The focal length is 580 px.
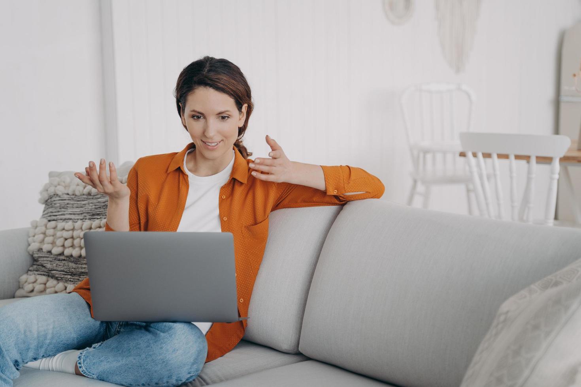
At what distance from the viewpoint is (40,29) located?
2672mm

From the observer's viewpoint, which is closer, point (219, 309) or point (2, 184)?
point (219, 309)

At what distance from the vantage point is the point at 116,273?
4.06 feet

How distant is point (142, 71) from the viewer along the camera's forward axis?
287 cm

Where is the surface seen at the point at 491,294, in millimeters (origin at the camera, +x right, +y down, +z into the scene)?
(396, 200, 1146)

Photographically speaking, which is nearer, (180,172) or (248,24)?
(180,172)

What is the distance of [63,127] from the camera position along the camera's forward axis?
9.12 feet

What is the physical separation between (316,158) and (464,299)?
2567mm

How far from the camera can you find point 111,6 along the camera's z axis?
2.73 meters

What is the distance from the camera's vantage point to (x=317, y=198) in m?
1.58

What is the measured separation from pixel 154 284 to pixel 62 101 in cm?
184

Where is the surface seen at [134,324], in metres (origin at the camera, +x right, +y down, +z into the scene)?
(-0.37, 0.31, 1.39)

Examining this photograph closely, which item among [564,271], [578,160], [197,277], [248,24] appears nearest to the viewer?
[564,271]

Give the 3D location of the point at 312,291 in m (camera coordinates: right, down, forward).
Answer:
(0.05, 0.24, 1.43)

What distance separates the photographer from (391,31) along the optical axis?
3961 mm

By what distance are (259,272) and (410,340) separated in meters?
0.47

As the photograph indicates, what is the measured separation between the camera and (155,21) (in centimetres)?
289

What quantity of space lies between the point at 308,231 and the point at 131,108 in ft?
5.33

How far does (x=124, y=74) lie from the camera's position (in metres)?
2.80

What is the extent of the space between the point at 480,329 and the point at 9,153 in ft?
7.56

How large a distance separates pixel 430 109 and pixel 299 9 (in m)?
1.27

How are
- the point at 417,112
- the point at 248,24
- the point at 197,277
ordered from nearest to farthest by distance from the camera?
1. the point at 197,277
2. the point at 248,24
3. the point at 417,112
